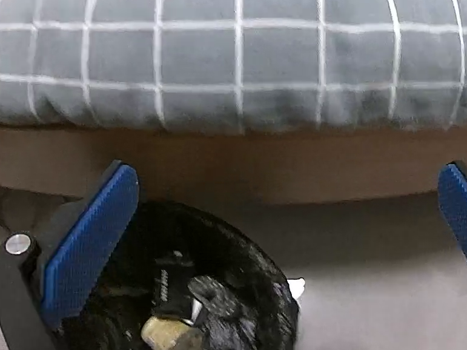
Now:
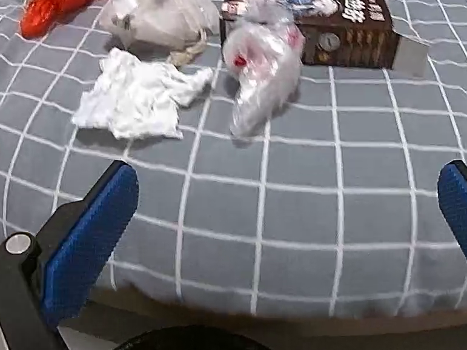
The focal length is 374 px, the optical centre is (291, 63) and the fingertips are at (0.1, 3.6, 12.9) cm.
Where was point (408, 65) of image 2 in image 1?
out of view
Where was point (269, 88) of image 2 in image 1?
out of view
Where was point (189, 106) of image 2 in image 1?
out of view
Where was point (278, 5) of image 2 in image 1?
out of view
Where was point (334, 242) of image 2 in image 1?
[232, 18]
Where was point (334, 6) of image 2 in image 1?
out of view
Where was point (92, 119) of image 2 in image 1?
out of view
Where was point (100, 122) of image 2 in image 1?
out of view
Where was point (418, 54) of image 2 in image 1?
out of view
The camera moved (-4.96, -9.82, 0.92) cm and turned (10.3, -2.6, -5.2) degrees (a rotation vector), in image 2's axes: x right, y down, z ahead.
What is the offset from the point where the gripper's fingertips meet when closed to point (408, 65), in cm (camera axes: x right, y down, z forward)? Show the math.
In image 1: out of view, so can't triangulate
Depth ≈ 32.3 cm
Right of the camera ≈ 10.5 cm
Down from the camera ≈ 0.1 cm
Offset = (right, down, depth) - fingertips = (10.5, 0.1, 32.3) - (0.1, 3.6, 12.9) = (10.4, -3.5, 19.4) cm
Between the fingers? no
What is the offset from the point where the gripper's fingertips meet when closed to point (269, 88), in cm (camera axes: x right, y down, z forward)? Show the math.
In image 1: out of view, so can't triangulate
Depth ≈ 25.6 cm
Right of the camera = (x - centre x) × depth / focal length = (269 - 291) × 25.6 / 374 = -1.5 cm
Down from the camera = (y - centre y) × depth / focal length = (88 - 63) × 25.6 / 374 = 1.7 cm
Offset = (right, down, depth) - fingertips = (-1.5, 1.7, 25.6) - (0.1, 3.6, 12.9) = (-1.6, -1.9, 12.7) cm
Between the fingers? no
